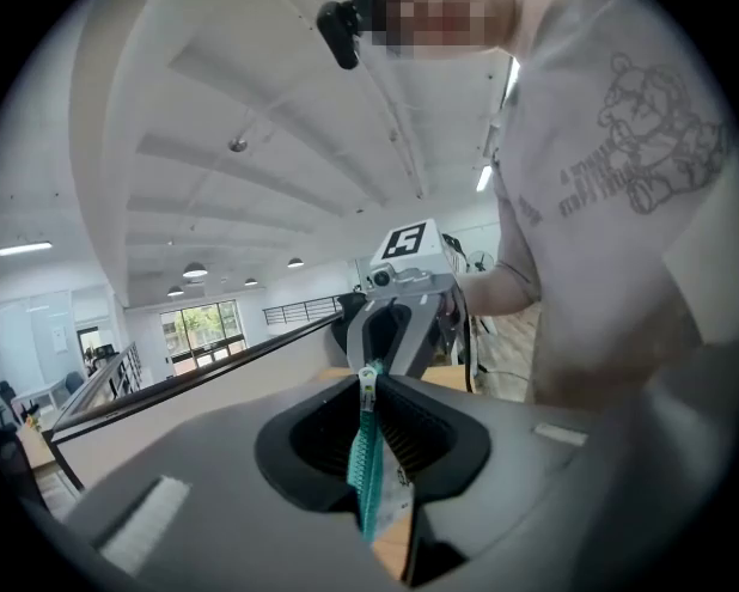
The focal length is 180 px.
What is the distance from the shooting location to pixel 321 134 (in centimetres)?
225.1

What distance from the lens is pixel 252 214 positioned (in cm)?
415.0

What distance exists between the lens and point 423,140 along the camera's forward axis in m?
2.627

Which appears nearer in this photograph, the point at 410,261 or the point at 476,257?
the point at 410,261

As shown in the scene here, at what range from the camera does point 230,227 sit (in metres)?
4.090

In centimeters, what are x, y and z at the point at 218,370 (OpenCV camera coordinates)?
(-58.2, 29.0, 55.1)

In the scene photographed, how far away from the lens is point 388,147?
2.889 m

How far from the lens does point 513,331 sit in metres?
2.435

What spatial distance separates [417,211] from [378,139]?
9.485 ft

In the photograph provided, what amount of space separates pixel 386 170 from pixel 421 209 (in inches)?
73.56

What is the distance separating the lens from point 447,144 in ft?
9.022

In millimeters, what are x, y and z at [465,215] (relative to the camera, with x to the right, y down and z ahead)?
(2824, -2341, 4639)

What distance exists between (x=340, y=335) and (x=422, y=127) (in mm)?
3453

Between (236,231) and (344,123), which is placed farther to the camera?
(236,231)

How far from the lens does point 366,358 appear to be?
0.148 metres

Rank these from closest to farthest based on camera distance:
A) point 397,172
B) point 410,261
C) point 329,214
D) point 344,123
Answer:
point 410,261
point 344,123
point 397,172
point 329,214

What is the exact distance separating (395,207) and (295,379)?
574.0 cm
